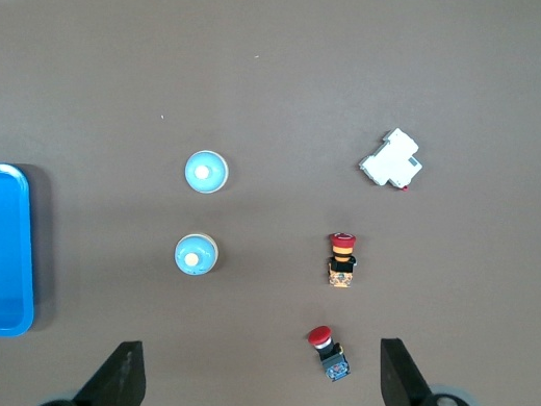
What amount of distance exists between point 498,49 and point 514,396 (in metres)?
0.548

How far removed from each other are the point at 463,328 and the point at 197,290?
427mm

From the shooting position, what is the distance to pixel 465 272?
2.018 feet

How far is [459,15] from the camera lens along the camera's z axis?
0.573m

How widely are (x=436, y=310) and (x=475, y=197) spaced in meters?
0.188

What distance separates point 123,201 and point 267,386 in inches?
14.70

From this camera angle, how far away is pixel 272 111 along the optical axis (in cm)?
60.3

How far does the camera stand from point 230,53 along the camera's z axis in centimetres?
59.6

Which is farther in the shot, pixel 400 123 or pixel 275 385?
pixel 275 385

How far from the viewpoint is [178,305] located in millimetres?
643

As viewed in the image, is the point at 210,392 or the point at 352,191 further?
the point at 210,392

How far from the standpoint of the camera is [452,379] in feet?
2.085

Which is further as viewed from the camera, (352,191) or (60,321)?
(60,321)

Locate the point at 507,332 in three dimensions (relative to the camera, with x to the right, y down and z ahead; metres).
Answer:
(0.378, 0.207, 0.623)

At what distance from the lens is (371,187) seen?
60.8cm

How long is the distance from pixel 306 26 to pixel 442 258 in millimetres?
409

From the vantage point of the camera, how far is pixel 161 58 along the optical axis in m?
0.602

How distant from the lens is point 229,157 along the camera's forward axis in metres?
0.614

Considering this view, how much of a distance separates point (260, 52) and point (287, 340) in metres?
0.446

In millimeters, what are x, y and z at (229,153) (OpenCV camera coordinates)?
(-61, -75, 613)

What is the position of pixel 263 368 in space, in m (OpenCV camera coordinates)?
(-0.010, 0.265, 0.648)
